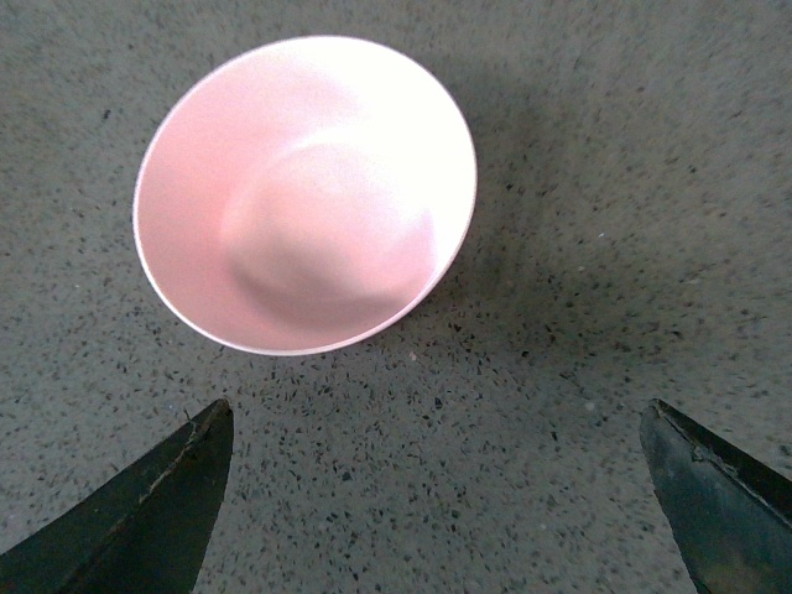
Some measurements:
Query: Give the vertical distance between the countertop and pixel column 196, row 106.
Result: 37 mm.
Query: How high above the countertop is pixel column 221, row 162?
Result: 17 mm.
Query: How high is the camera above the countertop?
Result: 184 mm.
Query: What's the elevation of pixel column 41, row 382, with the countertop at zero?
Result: 0 mm.
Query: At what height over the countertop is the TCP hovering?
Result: 81 mm.
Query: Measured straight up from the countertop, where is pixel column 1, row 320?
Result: 0 mm.
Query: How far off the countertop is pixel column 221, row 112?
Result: 30 mm.
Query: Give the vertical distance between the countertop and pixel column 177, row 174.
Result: 28 mm.
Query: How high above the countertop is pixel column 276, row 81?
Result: 30 mm.
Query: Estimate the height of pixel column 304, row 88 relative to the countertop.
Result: 25 mm.
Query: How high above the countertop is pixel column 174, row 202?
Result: 26 mm.
